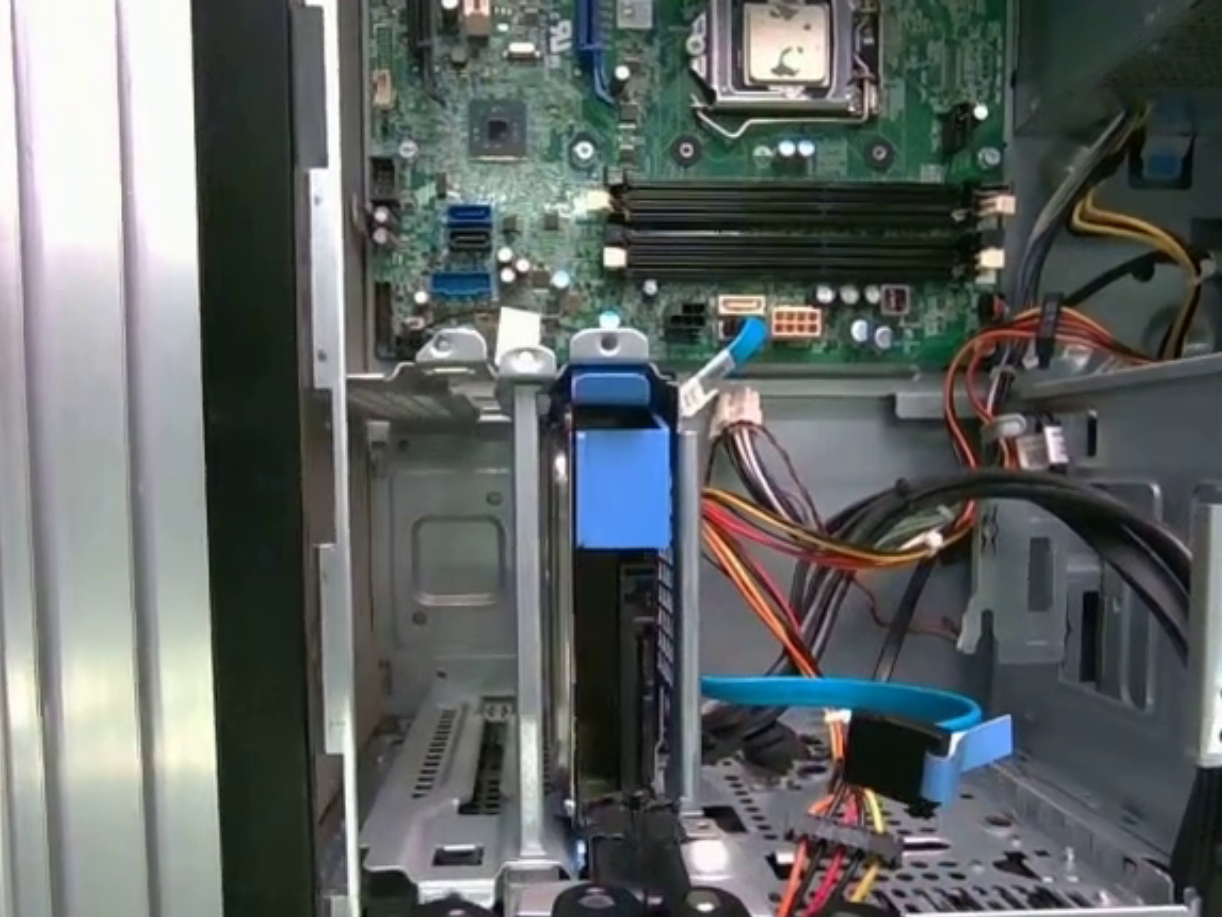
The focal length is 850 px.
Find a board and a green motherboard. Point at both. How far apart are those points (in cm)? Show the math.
Board: at (566, 133), depth ≈ 32.1 cm
Green motherboard: at (670, 169), depth ≈ 32.4 cm
Difference across the image ≈ 4.2 cm
Depth difference = 32.4 − 32.1 = 0.3 cm
Distance = √(difference across the image² + depth difference²) = √(4.2² + 0.3²) = 4.2 cm
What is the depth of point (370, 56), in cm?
31.6
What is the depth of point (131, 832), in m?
0.349
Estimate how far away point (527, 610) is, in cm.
19.3
